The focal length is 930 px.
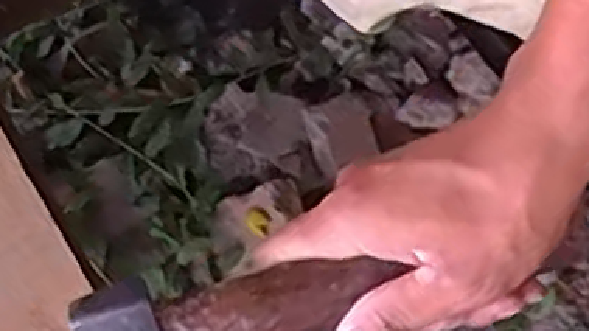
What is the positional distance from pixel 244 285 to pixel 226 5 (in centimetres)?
125.4

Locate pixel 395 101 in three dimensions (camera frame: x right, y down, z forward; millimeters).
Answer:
(165, -107, 1601)

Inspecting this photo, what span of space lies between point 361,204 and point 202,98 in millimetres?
1126

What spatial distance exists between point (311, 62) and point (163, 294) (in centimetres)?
47.8

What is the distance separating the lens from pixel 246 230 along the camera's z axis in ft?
4.989

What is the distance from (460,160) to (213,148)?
3.878 feet

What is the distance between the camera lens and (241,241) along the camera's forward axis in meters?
1.504

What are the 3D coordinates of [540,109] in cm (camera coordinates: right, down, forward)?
(9.3, -2.2, 37.9)

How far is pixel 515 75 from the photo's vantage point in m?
0.398

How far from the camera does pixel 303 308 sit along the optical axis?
1.319ft

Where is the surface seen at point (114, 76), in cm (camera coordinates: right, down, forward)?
(-32.0, -15.8, 162.4)

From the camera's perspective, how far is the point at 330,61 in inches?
63.17

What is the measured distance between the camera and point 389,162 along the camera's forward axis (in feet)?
1.305

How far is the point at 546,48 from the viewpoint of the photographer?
387 mm

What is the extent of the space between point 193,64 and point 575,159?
4.219ft

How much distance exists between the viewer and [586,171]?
1.250 ft

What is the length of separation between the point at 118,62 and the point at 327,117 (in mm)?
382

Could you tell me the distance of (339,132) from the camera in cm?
157.3
